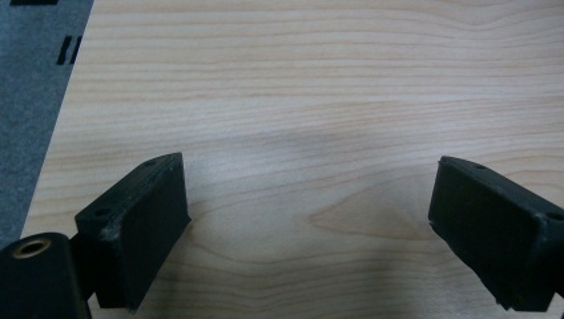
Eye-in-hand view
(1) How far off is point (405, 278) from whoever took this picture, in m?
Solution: 0.096
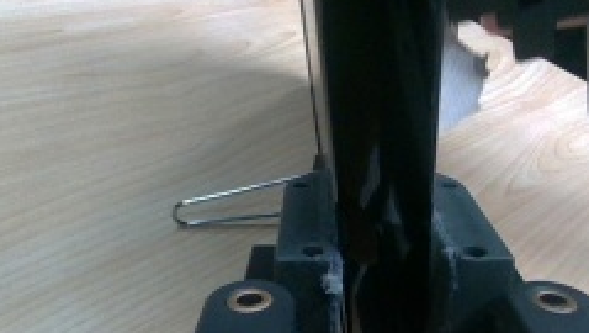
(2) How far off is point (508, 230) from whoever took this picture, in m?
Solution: 0.296
